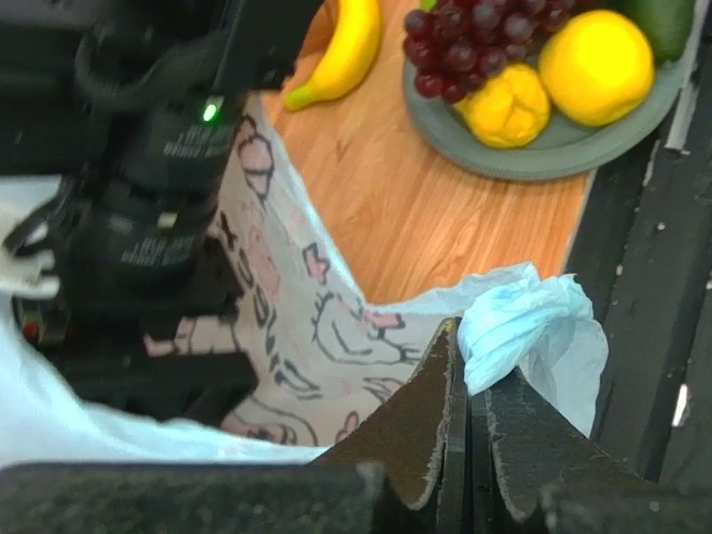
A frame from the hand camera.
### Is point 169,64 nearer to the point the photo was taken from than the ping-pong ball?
Ping-pong ball not visible

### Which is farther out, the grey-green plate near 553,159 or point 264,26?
grey-green plate near 553,159

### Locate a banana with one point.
349,36

